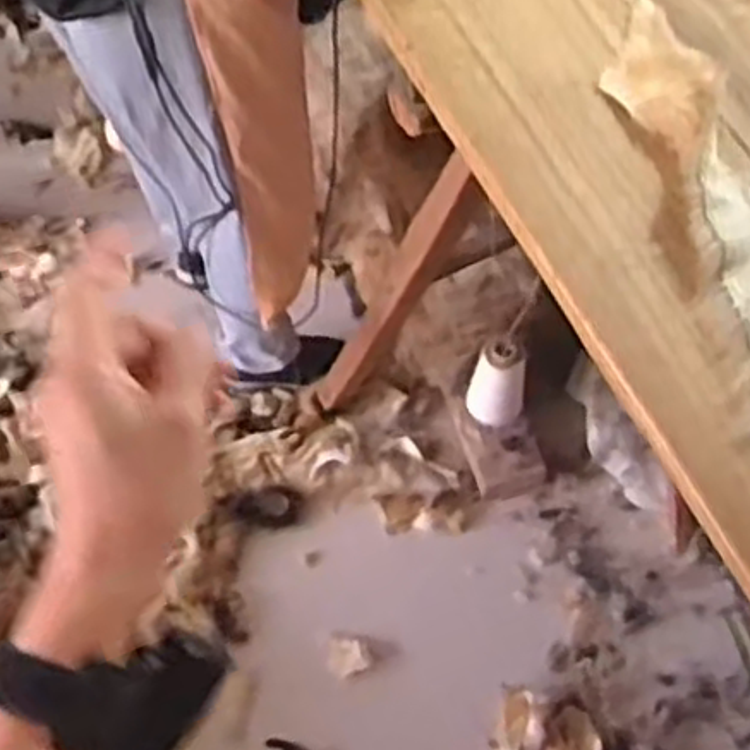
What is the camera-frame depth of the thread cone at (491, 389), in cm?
170.0
